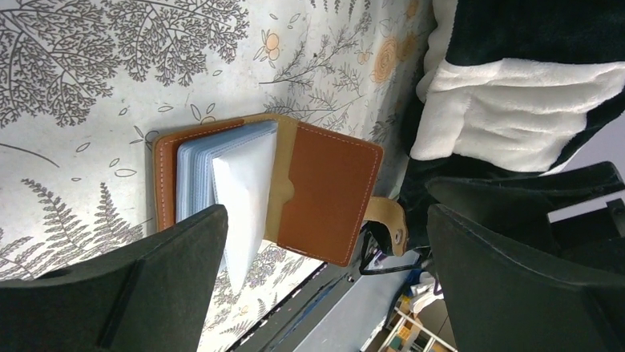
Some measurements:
### Still short of the wallet near (325, 163) after the jaws advance 3 cm straight ahead?
Yes.

### Gripper pointing at the wallet near (325, 163) with under 3 cm of offset from its axis?
No.

